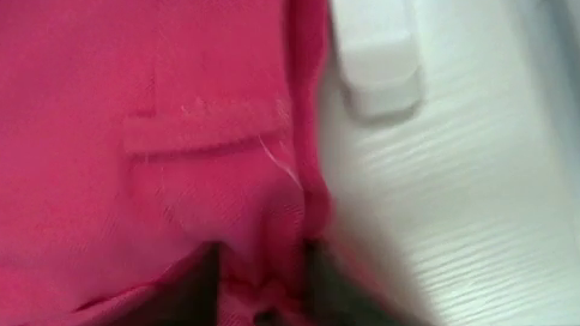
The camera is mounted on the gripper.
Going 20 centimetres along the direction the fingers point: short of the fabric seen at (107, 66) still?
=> no
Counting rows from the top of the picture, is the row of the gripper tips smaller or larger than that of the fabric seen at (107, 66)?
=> larger
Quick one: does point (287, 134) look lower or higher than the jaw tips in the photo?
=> higher
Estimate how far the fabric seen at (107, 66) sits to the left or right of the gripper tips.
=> 62 millimetres to the left
